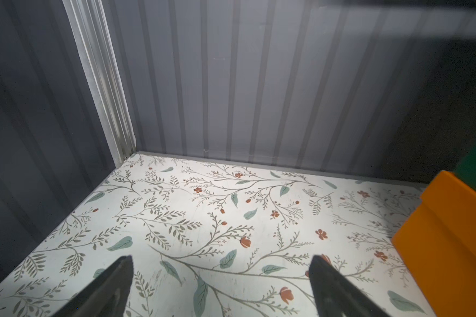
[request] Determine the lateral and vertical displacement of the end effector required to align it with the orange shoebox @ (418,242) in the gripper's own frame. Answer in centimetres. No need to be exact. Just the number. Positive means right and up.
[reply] [25, -10]
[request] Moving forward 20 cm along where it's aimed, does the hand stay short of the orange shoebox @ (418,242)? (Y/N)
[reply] N
